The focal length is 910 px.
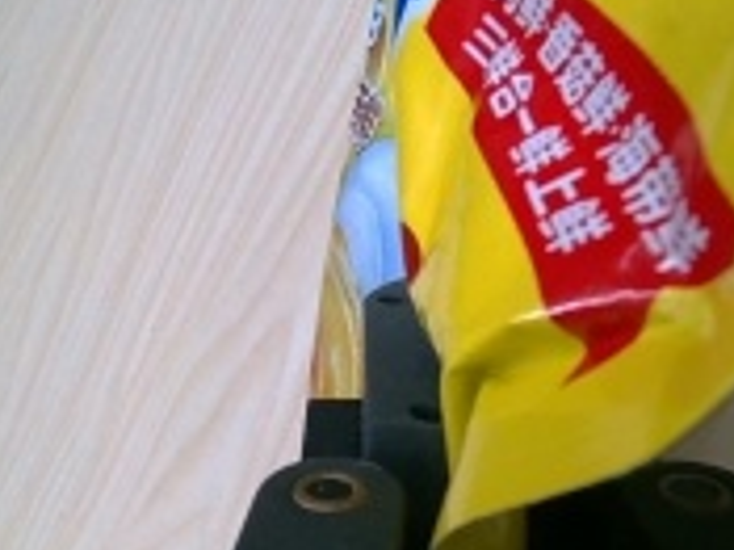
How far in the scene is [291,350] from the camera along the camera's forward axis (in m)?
0.243

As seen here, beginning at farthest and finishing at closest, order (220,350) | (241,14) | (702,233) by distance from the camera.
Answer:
(241,14) > (220,350) > (702,233)

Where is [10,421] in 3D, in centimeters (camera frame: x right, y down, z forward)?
(-12.4, 5.1, 31.8)

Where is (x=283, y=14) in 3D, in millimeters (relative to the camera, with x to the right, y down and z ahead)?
(-27, -83, 303)

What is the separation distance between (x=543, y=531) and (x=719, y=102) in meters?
0.042

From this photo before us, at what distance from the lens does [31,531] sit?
11.33 inches

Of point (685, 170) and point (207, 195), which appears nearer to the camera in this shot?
point (685, 170)

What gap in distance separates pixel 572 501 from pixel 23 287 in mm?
303

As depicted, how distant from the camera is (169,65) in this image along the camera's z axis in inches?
13.24

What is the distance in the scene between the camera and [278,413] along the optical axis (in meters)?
0.237

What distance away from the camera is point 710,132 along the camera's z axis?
0.059 m

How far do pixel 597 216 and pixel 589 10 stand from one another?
0.016 m

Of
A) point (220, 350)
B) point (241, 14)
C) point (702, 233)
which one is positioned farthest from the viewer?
point (241, 14)

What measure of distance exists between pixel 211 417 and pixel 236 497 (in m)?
0.027

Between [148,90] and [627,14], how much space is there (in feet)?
0.964

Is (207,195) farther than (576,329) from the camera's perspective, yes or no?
Yes

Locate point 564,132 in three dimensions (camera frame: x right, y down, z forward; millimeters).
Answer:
(15, -11, 71)

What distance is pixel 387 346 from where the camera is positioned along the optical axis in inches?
3.89

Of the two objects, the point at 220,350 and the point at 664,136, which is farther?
the point at 220,350

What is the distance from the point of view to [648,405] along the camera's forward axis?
2.33 inches

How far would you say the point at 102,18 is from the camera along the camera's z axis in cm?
38.4

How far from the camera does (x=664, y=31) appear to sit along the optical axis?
6.3 centimetres

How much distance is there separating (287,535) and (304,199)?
0.640 feet
